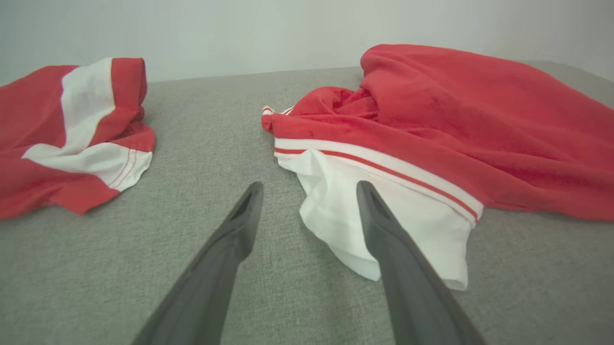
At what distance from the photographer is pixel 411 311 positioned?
6.1 centimetres

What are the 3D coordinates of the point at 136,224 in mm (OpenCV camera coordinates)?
(-122, 29, 160)

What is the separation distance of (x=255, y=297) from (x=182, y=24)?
531 mm

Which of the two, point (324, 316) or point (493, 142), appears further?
point (493, 142)

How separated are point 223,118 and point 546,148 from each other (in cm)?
30.3

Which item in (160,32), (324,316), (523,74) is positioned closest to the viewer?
(324,316)

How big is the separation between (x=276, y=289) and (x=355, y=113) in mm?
165

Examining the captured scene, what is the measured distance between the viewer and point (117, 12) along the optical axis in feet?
1.321

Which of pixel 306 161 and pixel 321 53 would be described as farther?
pixel 321 53

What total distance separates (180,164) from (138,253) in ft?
0.266

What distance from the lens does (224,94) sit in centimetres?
29.6

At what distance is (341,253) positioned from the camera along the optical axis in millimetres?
135

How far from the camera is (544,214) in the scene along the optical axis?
17.4 centimetres

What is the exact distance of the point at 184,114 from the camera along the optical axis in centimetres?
25.8

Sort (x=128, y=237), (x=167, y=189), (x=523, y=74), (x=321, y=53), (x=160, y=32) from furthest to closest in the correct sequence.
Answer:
(x=321, y=53)
(x=160, y=32)
(x=523, y=74)
(x=167, y=189)
(x=128, y=237)

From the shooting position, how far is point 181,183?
184mm

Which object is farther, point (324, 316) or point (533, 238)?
point (533, 238)

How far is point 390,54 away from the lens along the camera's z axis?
0.282m

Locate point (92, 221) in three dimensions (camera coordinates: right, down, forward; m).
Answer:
(-0.157, 0.028, 0.161)

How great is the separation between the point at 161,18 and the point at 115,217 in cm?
45.1

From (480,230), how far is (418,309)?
0.139 metres

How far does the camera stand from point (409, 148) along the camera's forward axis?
175 mm

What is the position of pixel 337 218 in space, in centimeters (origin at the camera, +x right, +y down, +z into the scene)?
(1.7, 2.1, 14.0)
